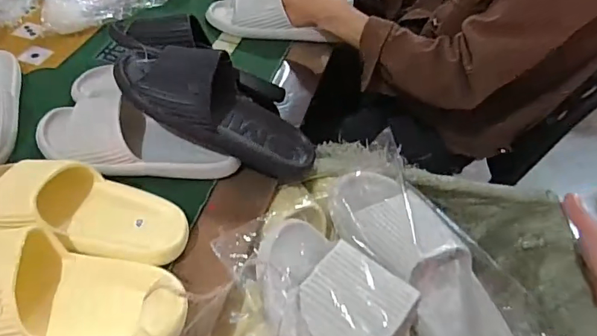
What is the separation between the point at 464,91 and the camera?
0.685 m

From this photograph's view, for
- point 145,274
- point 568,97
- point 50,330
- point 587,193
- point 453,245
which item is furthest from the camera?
point 587,193

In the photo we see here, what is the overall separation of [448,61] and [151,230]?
1.524 feet

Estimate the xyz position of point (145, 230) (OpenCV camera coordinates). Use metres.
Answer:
(-0.167, 0.068, 0.490)

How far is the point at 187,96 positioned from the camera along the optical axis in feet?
1.791

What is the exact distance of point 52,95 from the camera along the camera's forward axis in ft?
2.126

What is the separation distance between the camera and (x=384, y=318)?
458mm

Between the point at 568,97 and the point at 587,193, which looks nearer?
the point at 568,97

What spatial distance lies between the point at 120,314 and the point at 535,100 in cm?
68.2

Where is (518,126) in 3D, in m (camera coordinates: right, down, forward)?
(0.346, -0.070, 0.813)

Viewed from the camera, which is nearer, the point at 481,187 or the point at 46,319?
the point at 46,319

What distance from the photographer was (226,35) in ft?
2.614

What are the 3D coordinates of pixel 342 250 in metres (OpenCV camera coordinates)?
(0.042, 0.084, 0.499)

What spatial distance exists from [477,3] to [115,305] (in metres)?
0.634

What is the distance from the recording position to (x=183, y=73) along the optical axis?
21.50 inches

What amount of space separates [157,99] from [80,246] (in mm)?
193

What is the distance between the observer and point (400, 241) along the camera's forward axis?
0.517 meters

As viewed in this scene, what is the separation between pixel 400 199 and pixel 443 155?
39.3 cm

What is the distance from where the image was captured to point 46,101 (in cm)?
63.7

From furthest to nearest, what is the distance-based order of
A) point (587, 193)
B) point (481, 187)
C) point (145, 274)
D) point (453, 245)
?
point (587, 193) > point (481, 187) > point (453, 245) > point (145, 274)

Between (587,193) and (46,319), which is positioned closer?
(46,319)

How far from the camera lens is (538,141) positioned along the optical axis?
2.721 ft

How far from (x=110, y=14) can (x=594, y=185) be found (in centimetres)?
160.0
